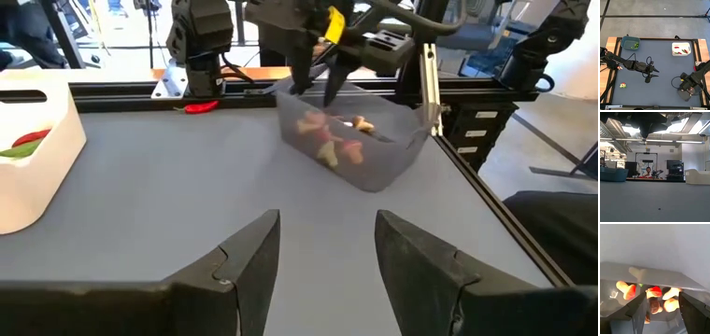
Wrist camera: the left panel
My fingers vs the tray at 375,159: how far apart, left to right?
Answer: Right: 71 millimetres
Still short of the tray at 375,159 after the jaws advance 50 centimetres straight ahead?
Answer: No
